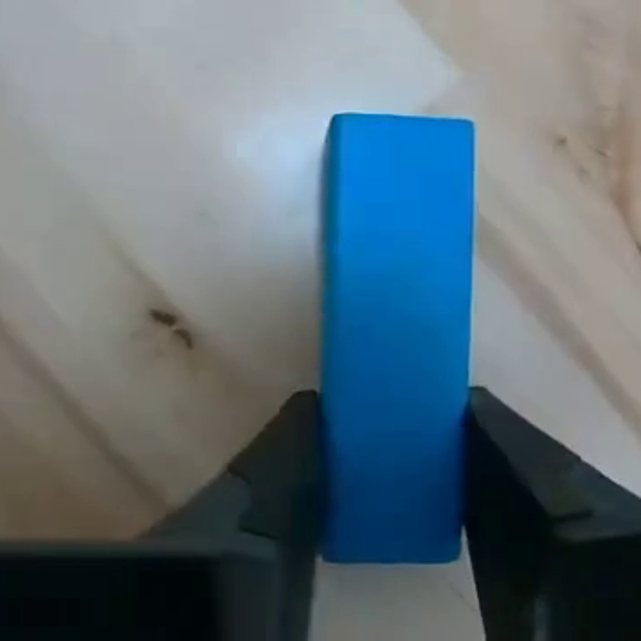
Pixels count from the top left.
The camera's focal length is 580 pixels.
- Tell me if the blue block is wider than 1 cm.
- Yes
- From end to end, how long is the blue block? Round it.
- 6 cm
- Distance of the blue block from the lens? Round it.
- 8 cm
